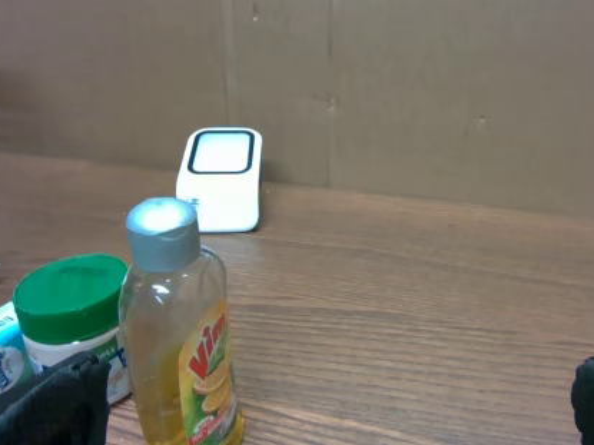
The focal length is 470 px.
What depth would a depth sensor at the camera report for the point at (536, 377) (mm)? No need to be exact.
That's 325mm.
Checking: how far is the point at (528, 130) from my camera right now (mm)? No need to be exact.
Roughly 528mm.
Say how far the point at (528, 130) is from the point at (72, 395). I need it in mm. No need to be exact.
Approximately 561mm.
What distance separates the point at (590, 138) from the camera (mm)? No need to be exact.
507mm, roughly.
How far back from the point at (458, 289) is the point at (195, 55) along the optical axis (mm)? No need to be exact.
214mm more distance.
